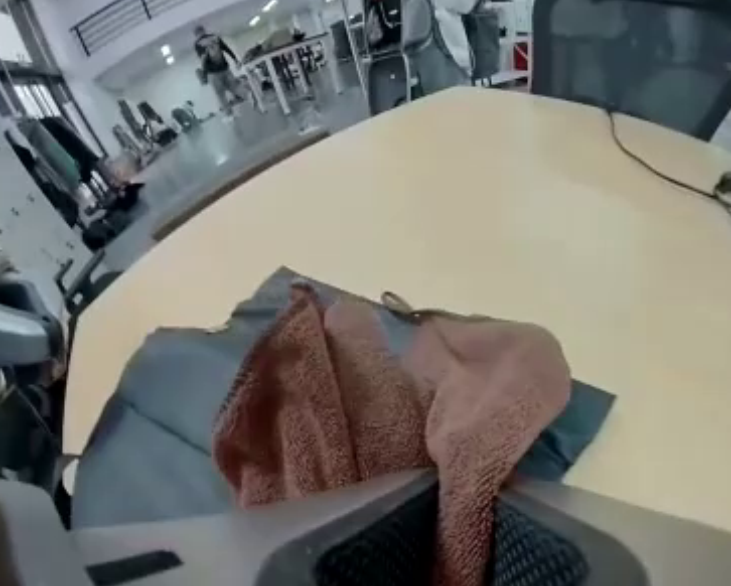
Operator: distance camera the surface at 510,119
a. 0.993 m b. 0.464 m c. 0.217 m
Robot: b.
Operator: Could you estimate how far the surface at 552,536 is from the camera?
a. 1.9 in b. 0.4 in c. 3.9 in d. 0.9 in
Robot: a.
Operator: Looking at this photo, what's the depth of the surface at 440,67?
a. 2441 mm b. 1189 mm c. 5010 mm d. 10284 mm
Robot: b.
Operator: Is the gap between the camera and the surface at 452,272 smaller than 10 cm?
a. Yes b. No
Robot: b.
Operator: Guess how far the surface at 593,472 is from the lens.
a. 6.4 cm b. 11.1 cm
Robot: b.
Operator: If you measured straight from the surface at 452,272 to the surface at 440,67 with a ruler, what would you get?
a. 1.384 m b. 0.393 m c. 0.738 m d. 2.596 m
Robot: a.
